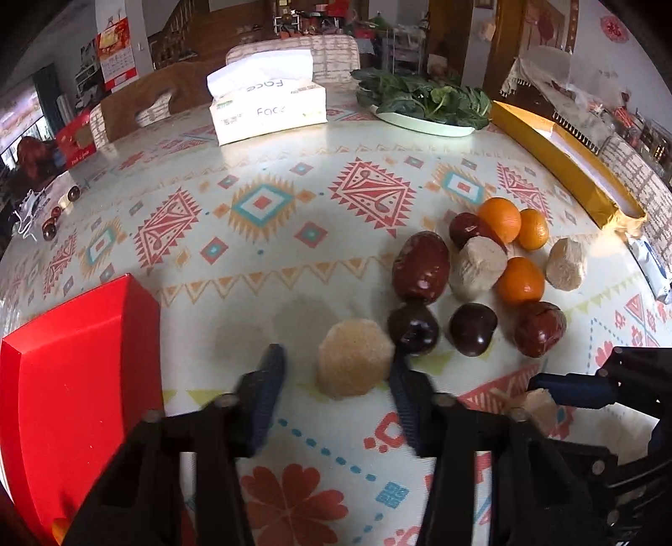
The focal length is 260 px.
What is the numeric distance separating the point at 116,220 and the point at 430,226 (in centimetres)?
31.4

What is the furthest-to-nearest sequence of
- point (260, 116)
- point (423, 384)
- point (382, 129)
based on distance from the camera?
point (382, 129) → point (260, 116) → point (423, 384)

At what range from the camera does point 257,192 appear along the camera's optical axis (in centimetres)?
20.8

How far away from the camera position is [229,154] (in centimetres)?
25.4

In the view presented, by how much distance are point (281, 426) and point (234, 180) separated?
0.213 meters

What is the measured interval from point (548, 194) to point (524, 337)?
24.7 centimetres

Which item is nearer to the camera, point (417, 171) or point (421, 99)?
point (417, 171)

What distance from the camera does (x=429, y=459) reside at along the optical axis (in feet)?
0.322

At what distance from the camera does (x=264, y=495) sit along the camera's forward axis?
8.9 cm

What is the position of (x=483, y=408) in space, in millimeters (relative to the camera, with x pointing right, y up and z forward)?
(80, -67, 110)

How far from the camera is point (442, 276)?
0.128 meters

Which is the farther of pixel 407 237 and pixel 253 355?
pixel 407 237

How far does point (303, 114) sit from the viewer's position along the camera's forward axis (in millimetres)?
268

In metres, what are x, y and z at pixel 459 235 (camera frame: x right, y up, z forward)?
(0.081, 0.031, 0.153)

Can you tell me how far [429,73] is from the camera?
96.48 inches

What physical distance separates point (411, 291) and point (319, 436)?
0.085 m

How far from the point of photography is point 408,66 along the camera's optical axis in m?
2.580

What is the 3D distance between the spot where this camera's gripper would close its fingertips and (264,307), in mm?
48

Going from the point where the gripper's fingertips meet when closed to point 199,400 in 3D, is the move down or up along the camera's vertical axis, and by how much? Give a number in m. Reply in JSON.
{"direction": "down", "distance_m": 0.028}

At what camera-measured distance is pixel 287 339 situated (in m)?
0.136

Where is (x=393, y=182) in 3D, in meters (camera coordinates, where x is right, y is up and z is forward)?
(0.052, 0.089, 0.214)

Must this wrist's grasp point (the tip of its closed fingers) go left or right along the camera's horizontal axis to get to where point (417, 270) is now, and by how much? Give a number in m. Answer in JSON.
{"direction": "right", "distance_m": 0.042}

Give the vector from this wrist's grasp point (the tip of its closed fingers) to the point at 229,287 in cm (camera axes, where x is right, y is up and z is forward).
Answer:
(-6.6, 3.2, 2.3)

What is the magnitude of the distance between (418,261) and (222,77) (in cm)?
31.2

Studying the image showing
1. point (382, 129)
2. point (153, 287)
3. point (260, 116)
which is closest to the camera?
point (153, 287)

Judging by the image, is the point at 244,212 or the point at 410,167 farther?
the point at 410,167

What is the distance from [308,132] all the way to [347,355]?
0.280 meters
